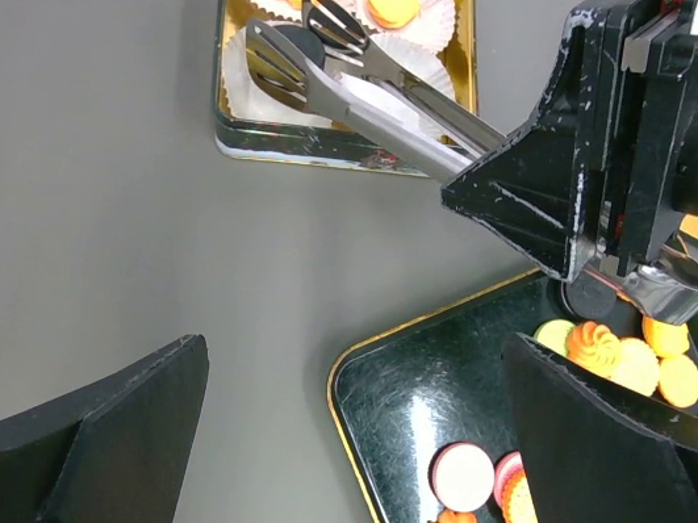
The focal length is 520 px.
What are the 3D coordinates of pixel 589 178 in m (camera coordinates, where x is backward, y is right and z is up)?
(-0.176, 0.082, 0.028)

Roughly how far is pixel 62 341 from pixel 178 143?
0.474ft

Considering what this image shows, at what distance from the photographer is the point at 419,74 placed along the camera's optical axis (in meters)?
0.367

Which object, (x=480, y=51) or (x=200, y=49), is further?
(x=480, y=51)

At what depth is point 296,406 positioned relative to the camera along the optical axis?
33.2cm

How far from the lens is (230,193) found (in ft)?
1.138

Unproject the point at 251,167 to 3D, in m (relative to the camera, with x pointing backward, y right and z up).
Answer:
(-0.354, -0.067, 0.064)

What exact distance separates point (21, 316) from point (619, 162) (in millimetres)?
320

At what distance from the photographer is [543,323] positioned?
0.382m

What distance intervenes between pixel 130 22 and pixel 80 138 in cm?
8.9

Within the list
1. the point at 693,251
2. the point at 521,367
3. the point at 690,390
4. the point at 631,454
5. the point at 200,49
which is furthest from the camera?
the point at 693,251

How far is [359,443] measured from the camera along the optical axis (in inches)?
13.15

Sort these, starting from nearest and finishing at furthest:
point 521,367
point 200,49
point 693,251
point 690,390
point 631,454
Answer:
point 631,454
point 521,367
point 200,49
point 690,390
point 693,251

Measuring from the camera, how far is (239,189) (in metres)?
0.349

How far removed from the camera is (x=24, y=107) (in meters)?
0.324

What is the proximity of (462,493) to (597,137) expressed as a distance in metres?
0.261

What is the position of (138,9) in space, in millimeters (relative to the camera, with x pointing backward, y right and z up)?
(-354, -144, 172)

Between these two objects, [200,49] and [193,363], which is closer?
[193,363]

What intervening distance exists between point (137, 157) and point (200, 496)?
219mm

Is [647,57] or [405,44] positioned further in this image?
[405,44]

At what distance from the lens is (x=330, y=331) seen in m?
0.346

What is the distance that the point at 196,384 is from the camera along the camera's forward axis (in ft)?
0.459

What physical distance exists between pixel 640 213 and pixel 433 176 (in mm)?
111
